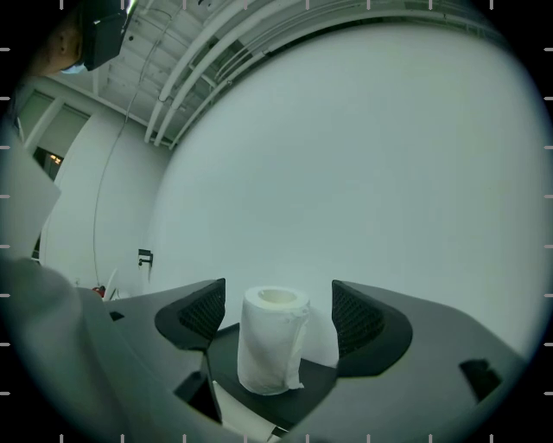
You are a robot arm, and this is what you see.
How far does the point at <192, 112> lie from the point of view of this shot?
116 cm
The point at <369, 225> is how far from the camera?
13 cm
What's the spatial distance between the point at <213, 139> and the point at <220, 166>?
29 cm
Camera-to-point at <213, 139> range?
53 cm
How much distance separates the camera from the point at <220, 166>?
38 cm
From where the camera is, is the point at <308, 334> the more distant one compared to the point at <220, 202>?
Nope
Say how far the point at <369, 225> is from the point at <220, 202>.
31 cm
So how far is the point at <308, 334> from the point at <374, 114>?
34 cm
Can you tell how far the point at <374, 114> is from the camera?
15 cm
